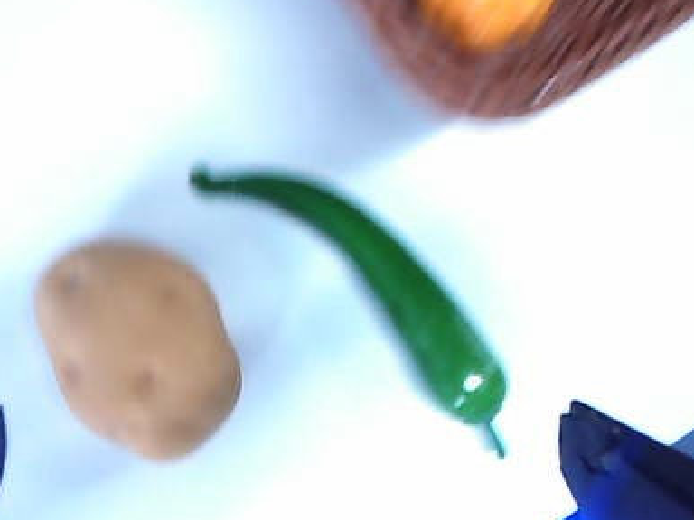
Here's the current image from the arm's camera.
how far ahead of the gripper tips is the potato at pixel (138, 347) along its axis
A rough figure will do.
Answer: ~146 mm
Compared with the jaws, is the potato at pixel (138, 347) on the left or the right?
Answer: left
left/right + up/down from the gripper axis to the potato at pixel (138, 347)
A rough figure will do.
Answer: 52 mm to the left, then 56 mm down
